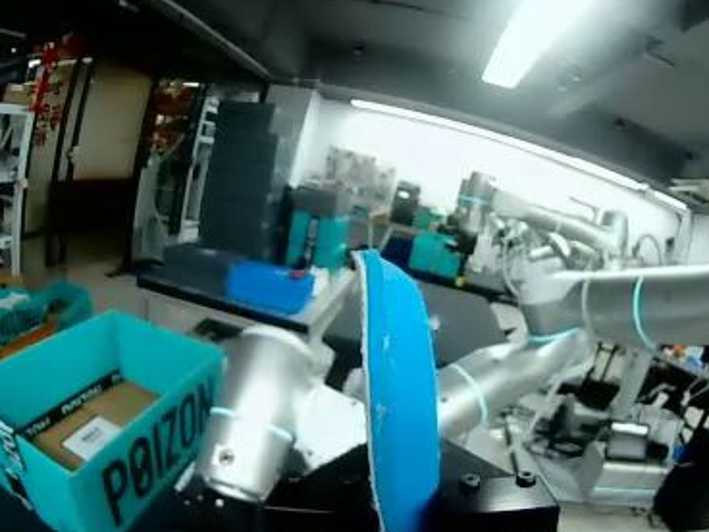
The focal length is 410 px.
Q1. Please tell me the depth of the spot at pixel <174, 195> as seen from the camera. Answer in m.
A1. I'd estimate 3.784 m.

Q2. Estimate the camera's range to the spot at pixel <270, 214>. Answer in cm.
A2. 182.9 cm, roughly.

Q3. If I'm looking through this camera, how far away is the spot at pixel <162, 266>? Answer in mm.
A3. The depth is 1636 mm.

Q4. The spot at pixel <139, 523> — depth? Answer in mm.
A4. 431 mm from the camera.

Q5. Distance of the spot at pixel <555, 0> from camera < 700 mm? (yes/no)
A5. No

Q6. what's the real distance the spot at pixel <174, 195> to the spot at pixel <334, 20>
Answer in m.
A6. They're about 2.513 m apart.

